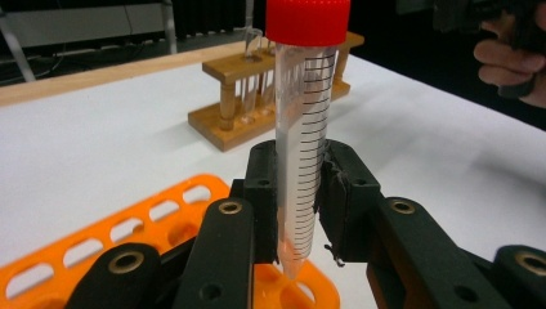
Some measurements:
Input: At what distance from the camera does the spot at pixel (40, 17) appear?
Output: 130.5 centimeters, roughly.
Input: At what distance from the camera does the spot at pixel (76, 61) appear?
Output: 177.3 centimeters, roughly.
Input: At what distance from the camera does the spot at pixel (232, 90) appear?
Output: 27.1 centimeters, roughly.
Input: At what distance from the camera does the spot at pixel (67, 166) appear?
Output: 25.5 centimeters, roughly.
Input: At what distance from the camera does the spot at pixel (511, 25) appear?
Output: 23.5 centimeters, roughly.
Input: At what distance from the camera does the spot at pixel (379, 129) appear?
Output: 36.4 centimeters, roughly.
